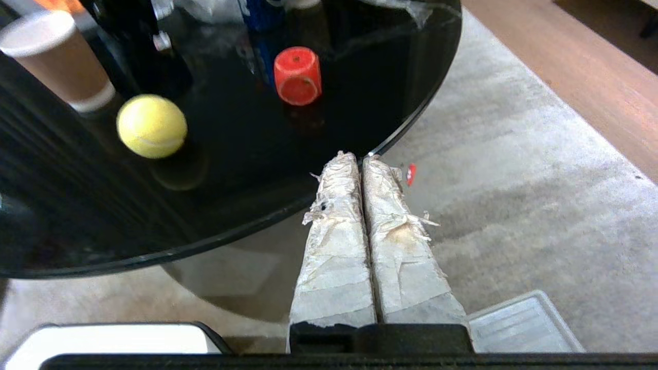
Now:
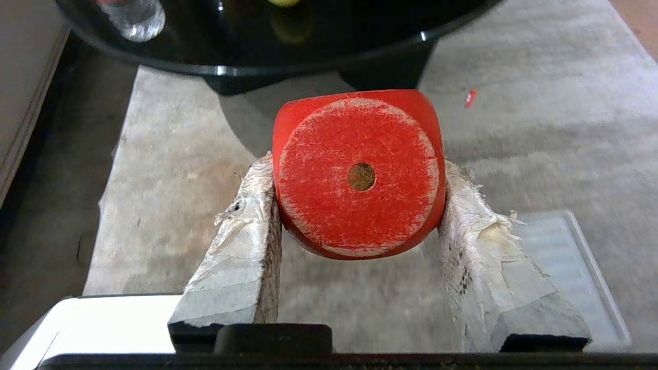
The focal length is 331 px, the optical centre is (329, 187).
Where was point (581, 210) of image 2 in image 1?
[550, 285]
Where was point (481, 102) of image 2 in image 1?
[423, 177]
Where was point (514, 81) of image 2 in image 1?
[450, 149]
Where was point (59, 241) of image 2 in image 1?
out of view
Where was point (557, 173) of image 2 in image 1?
[516, 245]
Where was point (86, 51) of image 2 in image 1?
out of view
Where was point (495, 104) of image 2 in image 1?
[437, 176]
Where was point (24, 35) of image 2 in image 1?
out of view
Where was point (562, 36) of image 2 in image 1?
[485, 94]
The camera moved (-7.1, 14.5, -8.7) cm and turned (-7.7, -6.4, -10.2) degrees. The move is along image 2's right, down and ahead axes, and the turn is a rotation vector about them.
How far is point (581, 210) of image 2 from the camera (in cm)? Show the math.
Same point in image 1: (550, 285)
Lens distortion: small
Corrected for the turn = (550, 285) rotated by (7.7, 6.4, 10.2) degrees = (579, 286)
Shift in y = 286 − 210 = 76 px
Pixels from centre = 286 − 187 = 99 px
Depth = (focal length × move down − pixels from centre × move ahead) / shift = (331 × 14.5 − 99 × (-8.7)) / 76 = (4799.5 − (-861.3)) / 76 = 5660.8 / 76 = 74.5 cm
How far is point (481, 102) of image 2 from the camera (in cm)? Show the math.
Same point in image 1: (423, 177)
Lens distortion: small
Corrected for the turn = (423, 177) rotated by (7.7, 6.4, 10.2) degrees = (470, 152)
Shift in y = 152 − 102 = 50 px
Pixels from centre = 152 − 187 = -35 px
Depth = (focal length × move down − pixels from centre × move ahead) / shift = (331 × 14.5 − (-35) × (-8.7)) / 50 = (4799.5 − 304.5) / 50 = 4495 / 50 = 89.9 cm
